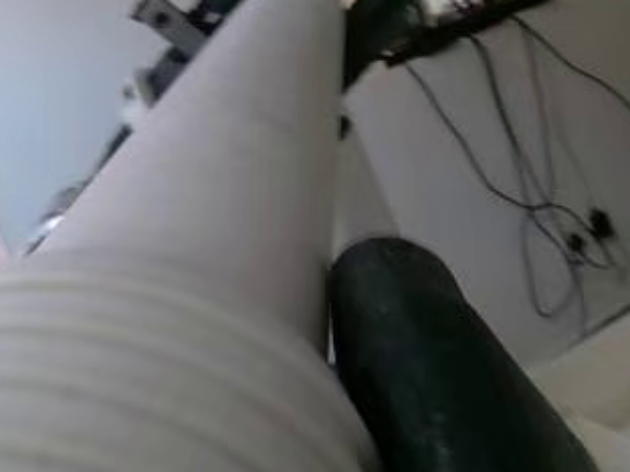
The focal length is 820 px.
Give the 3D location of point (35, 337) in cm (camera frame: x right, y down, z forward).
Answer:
(-2.5, 0.9, 7.1)

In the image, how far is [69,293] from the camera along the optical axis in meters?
0.076

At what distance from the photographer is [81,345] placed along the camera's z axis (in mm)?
70

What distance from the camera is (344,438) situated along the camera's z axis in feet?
0.256

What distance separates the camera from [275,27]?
0.657 feet

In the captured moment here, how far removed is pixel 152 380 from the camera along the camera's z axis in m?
0.069

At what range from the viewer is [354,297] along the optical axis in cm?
9.1

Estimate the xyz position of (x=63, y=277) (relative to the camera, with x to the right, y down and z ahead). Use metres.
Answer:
(-0.025, 0.004, 0.078)

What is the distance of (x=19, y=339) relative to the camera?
7.1cm

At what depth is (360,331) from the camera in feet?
0.286

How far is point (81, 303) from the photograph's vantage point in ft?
0.245
